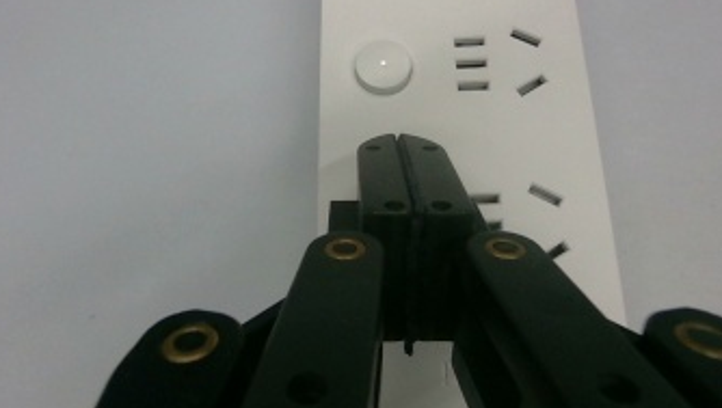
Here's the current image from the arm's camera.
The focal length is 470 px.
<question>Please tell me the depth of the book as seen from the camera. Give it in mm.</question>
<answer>The camera can't see the book from here.</answer>
